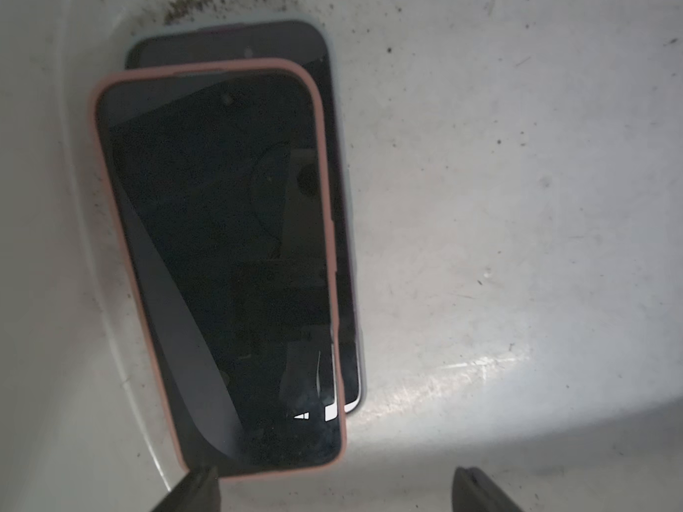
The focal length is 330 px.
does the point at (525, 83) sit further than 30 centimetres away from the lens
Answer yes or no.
no
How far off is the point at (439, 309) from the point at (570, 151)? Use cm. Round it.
7 centimetres
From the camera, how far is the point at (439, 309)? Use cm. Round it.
13 centimetres
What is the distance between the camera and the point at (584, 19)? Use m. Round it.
0.11 metres
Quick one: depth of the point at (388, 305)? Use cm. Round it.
13 centimetres
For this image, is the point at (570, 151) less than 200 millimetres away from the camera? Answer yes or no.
yes
